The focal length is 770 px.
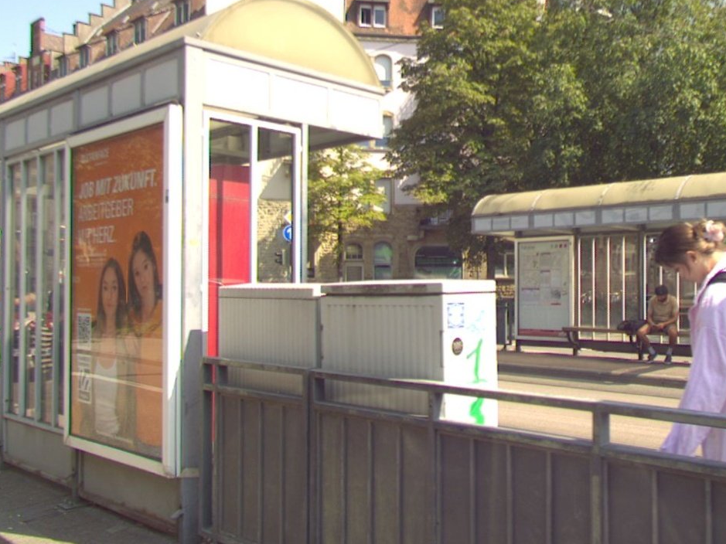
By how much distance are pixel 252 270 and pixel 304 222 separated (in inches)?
17.1

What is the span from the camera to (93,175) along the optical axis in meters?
4.78

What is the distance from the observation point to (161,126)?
4168 millimetres

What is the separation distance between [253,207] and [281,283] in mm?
631

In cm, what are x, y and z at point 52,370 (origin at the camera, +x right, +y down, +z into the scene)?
(-221, 69, 593)

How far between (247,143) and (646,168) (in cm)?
2022

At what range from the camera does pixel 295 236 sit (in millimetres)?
4567

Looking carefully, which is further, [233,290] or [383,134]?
[383,134]

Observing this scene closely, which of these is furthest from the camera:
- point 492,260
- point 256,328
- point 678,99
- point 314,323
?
point 492,260

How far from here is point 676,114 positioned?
19.8 metres

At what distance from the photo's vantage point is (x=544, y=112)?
22876 millimetres

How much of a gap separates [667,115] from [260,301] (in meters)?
19.2

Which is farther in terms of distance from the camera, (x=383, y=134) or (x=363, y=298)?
(x=383, y=134)

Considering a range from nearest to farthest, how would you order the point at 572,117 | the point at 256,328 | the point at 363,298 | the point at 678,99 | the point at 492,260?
the point at 363,298 < the point at 256,328 < the point at 678,99 < the point at 572,117 < the point at 492,260

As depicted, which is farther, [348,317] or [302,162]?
[302,162]

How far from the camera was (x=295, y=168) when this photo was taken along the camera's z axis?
179 inches

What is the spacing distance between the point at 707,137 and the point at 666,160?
2.75m

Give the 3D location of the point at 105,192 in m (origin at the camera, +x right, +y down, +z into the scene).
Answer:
(-1.45, -0.44, 4.62)

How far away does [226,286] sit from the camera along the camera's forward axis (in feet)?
13.2

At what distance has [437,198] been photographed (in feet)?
85.6

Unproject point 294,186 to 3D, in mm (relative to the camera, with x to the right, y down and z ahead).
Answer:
(-383, -478, 4529)

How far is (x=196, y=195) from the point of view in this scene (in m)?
4.07

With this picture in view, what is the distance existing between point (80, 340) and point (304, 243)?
1.43 metres
